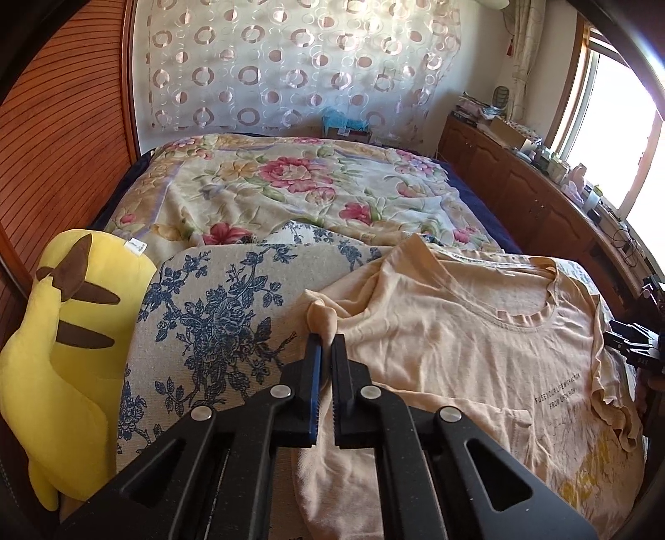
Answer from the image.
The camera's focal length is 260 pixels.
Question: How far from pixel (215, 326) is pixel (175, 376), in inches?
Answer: I'd say 1.7 in.

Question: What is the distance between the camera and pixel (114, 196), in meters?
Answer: It's roughly 0.587 m from the lens.

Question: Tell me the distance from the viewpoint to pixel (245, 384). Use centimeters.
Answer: I'd say 13.3 cm.

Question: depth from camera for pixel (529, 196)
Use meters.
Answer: Somewhere near 1.092 m.

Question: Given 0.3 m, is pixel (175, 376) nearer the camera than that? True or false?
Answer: true

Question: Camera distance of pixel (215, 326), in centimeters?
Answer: 15.3 cm.

